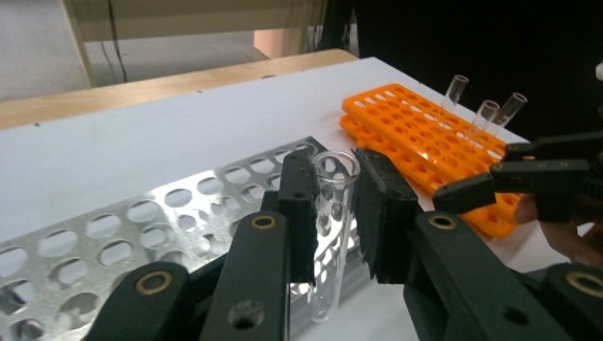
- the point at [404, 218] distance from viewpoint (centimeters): 8
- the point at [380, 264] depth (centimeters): 8
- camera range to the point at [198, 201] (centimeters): 21
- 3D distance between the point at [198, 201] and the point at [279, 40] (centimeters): 184
